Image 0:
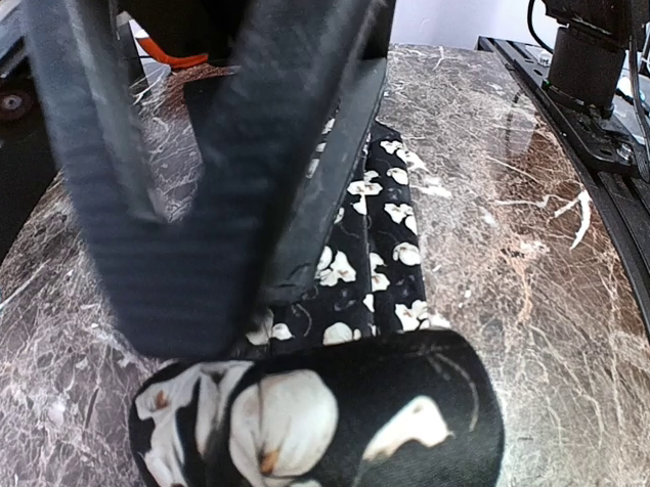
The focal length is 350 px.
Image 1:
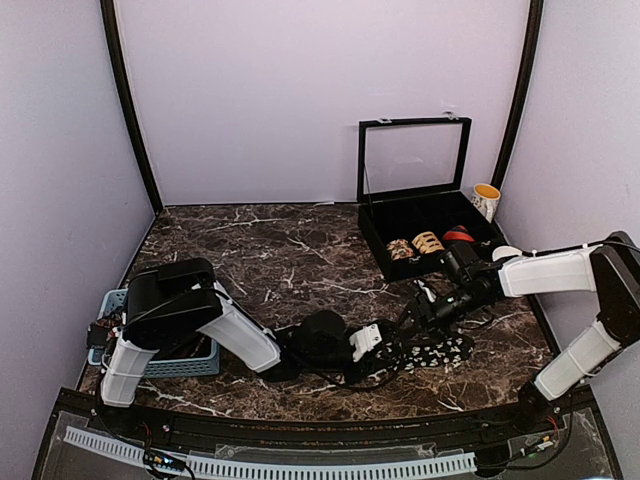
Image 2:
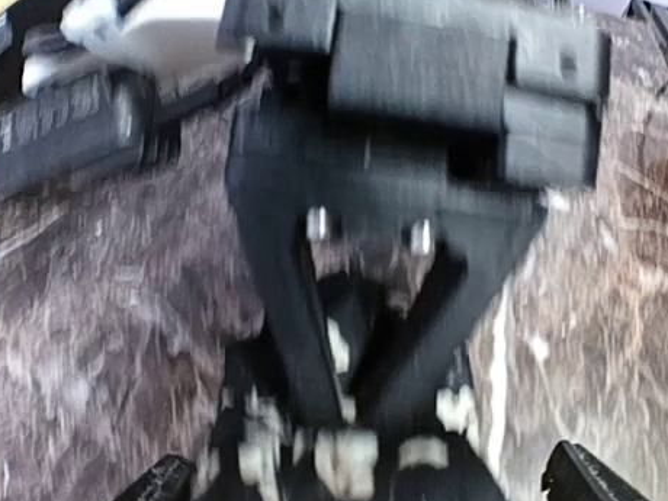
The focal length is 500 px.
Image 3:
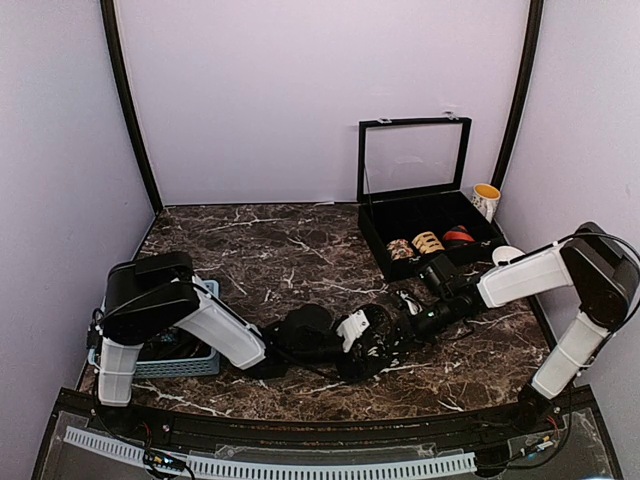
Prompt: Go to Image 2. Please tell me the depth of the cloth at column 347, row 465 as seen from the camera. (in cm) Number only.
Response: 11.8

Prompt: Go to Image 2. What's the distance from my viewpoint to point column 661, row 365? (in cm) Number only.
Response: 14.9

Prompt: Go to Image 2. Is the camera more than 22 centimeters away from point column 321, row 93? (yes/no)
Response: No.

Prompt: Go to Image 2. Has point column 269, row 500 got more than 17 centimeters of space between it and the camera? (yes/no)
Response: No.

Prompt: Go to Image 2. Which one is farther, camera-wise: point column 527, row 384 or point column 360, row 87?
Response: point column 527, row 384

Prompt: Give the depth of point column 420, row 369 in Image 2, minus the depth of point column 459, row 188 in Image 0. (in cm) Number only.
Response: -6.6

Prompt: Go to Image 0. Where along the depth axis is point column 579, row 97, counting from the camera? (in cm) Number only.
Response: 21.4

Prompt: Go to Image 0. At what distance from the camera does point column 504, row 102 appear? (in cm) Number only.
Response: 24.5

